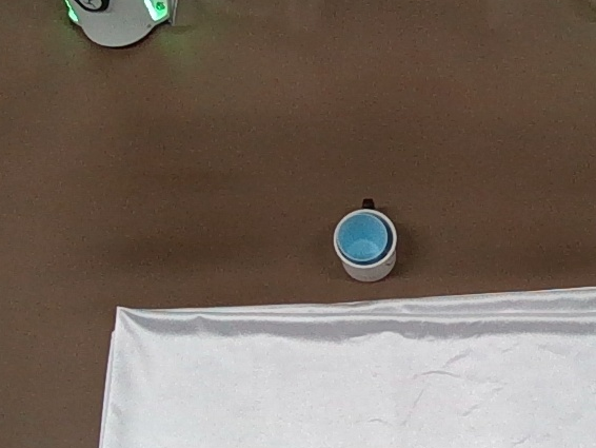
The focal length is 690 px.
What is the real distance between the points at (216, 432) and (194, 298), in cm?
21.8
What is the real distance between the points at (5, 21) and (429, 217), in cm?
89.4
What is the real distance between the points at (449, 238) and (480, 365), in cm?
21.5
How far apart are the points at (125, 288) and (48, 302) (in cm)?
12.5
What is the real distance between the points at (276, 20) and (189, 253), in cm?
47.0
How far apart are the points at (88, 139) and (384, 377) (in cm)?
67.3
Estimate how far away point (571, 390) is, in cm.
103.9
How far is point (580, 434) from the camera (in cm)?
101.9
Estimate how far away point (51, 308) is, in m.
1.116
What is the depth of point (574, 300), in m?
1.076
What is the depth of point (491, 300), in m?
1.088
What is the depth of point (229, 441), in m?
1.032
